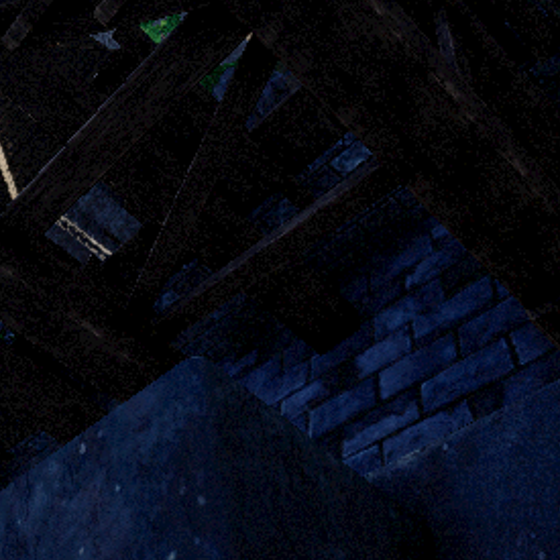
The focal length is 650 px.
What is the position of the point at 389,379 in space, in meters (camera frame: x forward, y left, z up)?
(4.43, -0.71, -0.64)

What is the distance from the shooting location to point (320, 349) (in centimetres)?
514

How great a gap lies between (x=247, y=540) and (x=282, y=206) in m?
3.98

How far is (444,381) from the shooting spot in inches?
159

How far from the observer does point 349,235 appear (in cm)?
544

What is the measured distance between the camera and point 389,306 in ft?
16.2

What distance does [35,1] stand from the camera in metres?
2.06

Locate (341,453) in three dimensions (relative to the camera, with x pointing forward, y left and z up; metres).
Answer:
(4.37, -0.38, -1.10)

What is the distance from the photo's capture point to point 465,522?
206cm

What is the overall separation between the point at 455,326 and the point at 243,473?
9.73 ft

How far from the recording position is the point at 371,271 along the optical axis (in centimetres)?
542

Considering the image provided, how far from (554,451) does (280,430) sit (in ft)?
2.69

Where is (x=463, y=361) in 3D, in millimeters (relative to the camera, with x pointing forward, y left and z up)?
(4027, -1082, -467)

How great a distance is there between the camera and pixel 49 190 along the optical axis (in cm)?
282

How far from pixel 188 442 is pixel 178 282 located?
4.30 m

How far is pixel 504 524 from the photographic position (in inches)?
77.3
